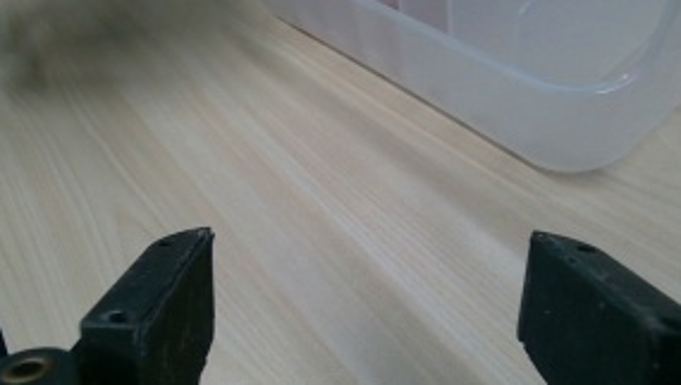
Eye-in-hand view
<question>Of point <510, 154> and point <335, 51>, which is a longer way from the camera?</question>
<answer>point <335, 51></answer>
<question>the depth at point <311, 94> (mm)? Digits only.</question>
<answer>253</answer>
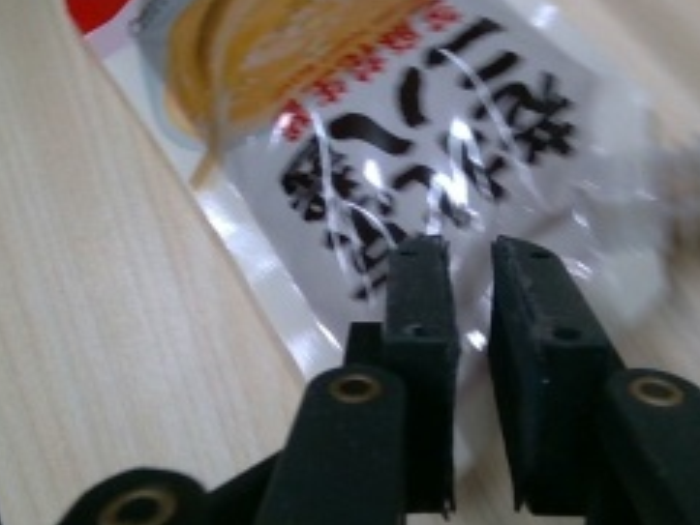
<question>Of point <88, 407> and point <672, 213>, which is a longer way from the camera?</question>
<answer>point <88, 407></answer>
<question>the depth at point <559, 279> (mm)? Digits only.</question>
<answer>83</answer>
